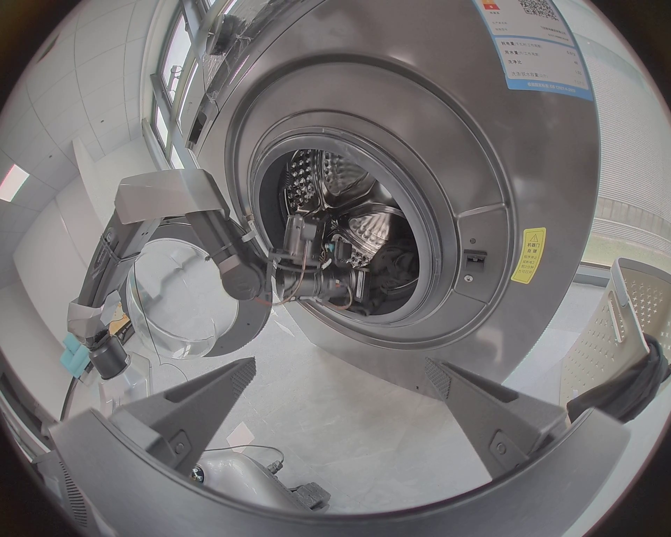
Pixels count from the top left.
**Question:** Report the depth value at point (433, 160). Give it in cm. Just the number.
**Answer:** 11.9

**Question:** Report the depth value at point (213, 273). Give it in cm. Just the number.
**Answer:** 35.1

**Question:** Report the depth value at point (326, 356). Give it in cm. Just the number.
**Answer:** 63.0

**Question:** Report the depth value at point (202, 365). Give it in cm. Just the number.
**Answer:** 75.3

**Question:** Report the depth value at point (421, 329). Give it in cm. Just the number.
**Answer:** 25.3

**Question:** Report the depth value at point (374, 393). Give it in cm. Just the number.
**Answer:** 47.0

